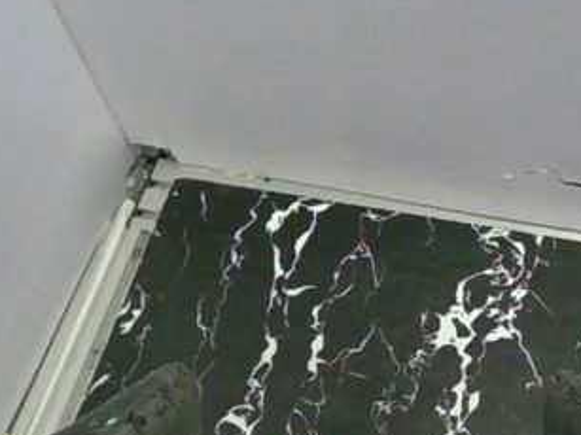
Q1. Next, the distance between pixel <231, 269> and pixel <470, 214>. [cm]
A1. about 18.4 cm

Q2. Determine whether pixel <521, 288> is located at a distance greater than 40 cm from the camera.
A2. yep

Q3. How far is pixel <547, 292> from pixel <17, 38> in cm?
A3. about 39.5 cm

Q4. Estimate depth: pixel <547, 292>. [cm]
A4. about 56.8 cm

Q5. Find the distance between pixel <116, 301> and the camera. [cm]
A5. about 62.1 cm

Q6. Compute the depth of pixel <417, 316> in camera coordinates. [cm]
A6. about 57.2 cm

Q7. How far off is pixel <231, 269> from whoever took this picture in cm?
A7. about 61.8 cm

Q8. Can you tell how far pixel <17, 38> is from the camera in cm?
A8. about 56.0 cm

